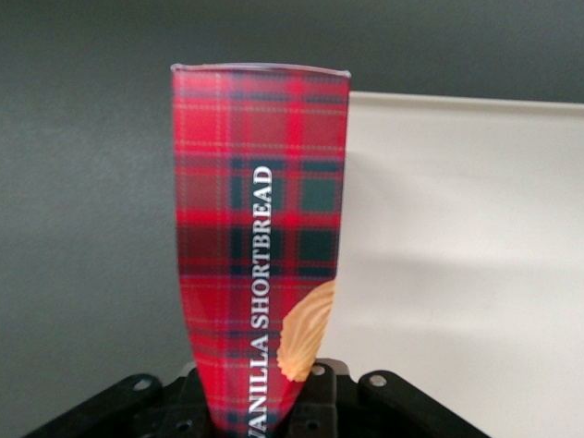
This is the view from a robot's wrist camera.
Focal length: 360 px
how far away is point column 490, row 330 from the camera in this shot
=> 25.0 centimetres.
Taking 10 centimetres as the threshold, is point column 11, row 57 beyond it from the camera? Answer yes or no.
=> Yes.
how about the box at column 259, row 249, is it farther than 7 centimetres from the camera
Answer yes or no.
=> Yes.
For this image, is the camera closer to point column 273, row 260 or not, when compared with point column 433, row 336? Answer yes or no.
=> Yes.
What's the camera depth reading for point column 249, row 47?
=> 23.9 centimetres.
